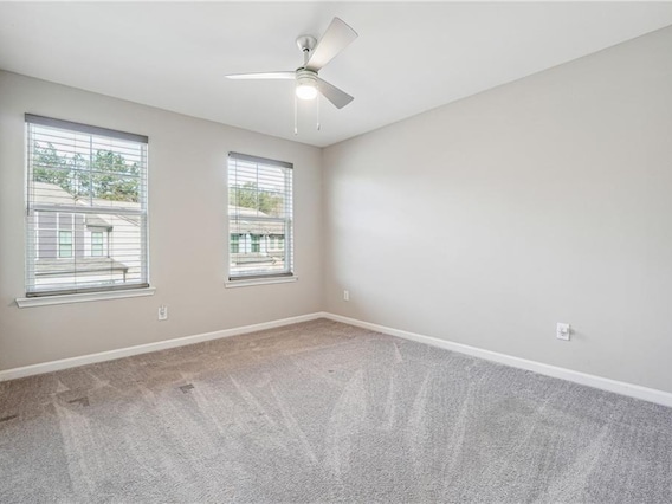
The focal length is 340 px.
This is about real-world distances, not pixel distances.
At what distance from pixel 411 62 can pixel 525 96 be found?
103cm

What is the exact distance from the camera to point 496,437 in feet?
6.22

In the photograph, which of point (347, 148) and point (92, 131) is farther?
point (347, 148)

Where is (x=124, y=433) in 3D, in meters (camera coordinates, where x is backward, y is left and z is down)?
(-1.95, 1.21, 1.04)

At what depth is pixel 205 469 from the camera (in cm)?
164

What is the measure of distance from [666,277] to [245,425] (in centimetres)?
284

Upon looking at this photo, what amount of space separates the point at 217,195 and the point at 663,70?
3842 mm

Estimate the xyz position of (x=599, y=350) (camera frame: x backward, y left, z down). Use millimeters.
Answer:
(-2493, -1928, 723)

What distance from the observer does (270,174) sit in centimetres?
432

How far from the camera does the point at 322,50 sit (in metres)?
2.05

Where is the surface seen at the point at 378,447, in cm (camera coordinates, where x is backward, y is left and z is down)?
(-180, -22, 104)

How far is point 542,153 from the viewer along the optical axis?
108 inches

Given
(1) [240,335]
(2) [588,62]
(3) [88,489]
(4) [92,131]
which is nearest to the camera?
(3) [88,489]

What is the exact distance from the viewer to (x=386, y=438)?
1.89 meters

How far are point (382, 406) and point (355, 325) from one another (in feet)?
6.81

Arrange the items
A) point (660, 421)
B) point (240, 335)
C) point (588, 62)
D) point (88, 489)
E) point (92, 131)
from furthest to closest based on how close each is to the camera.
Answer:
point (240, 335) > point (92, 131) > point (588, 62) > point (660, 421) > point (88, 489)

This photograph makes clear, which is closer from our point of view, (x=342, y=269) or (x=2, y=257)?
(x=2, y=257)

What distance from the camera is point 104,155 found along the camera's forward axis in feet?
10.3

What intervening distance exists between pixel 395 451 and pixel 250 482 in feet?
2.41

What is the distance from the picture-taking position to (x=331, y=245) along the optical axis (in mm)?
4703

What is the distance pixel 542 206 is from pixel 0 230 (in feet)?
14.0

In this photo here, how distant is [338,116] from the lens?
12.0ft

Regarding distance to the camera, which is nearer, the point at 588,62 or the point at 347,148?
the point at 588,62
